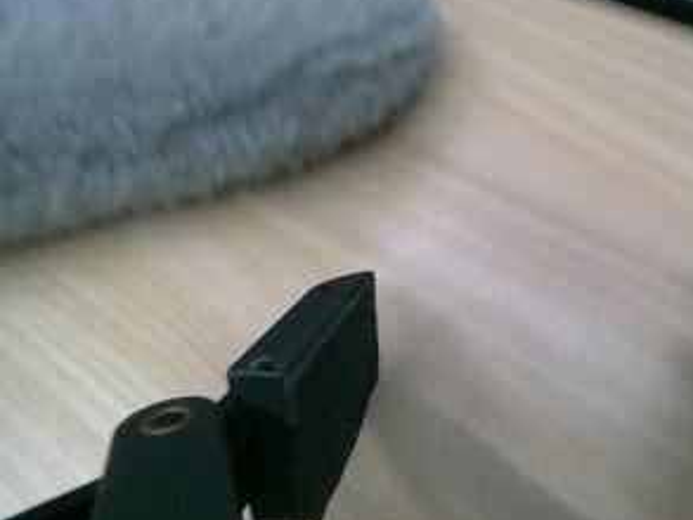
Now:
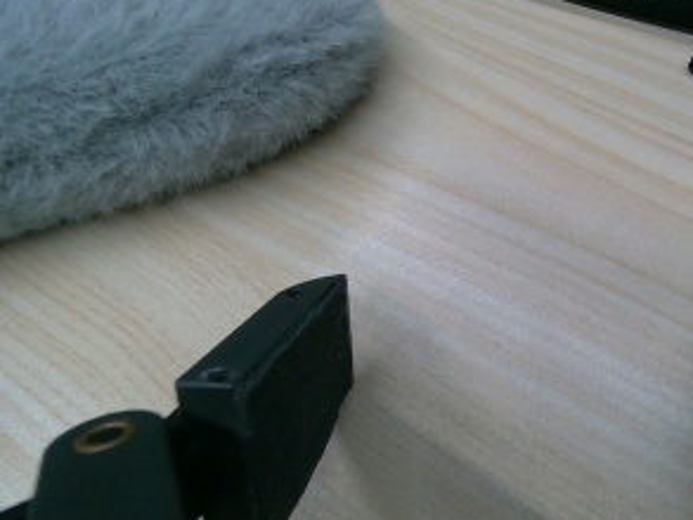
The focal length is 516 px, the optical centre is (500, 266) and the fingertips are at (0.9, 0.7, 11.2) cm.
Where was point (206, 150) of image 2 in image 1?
[272, 147]
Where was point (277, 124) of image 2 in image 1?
[340, 124]
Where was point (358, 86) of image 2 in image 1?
[415, 87]
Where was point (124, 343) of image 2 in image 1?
[187, 334]
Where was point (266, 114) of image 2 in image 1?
[330, 114]
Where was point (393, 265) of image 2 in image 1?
[438, 263]
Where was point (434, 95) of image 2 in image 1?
[485, 97]
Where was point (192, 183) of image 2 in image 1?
[254, 179]
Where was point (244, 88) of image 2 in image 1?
[313, 89]
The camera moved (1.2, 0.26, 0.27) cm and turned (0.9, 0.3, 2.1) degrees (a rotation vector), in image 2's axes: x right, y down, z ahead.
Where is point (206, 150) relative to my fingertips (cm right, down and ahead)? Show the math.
Match in image 1: (272, 147)
Lens distortion: small
Corrected for the turn = (272, 147) rotated by (-0.9, -0.3, -2.1) degrees = (265, 164)
Disparity in x = 265 - 206 = 59 px
Pixels from centre = 265 - 500 = -235 px
Depth = (focal length · move right - pixels from centre · move ahead) / disparity = (516 · 1.2 - (-235) · 0.27) / 59 = (619.2 - (-63.45)) / 59 = 682.65 / 59 = 11.6 cm
Right of the camera = (x - centre x) · depth / focal length = (206 - 500) · 11.6 / 516 = -6.6 cm
Down from the camera = (y - centre y) · depth / focal length = (150 - 266) · 11.6 / 516 = -2.6 cm
Offset = (right, down, depth) - fingertips = (-6.6, -2.6, 11.6) - (0.9, 0.7, 11.2) = (-7.5, -3.3, 0.4) cm
If I closed now, would that point be between the fingertips? no
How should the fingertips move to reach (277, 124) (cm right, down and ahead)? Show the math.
Match in image 1: (340, 124)
Lens distortion: small
Corrected for the turn = (340, 124) rotated by (-0.9, -0.3, -2.1) degrees = (333, 138)
Disparity in x = 333 - 277 = 56 px
Pixels from centre = 333 - 500 = -167 px
Depth = (focal length · move right - pixels from centre · move ahead) / disparity = (516 · 1.2 - (-167) · 0.27) / 56 = (619.2 - (-45.09)) / 56 = 664.29 / 56 = 11.9 cm
Right of the camera = (x - centre x) · depth / focal length = (277 - 500) · 11.9 / 516 = -5.1 cm
Down from the camera = (y - centre y) · depth / focal length = (124 - 266) · 11.9 / 516 = -3.3 cm
Offset = (right, down, depth) - fingertips = (-5.1, -3.3, 11.9) - (0.9, 0.7, 11.2) = (-6.0, -4.0, 0.7) cm
If I closed now, would that point be between the fingertips? no
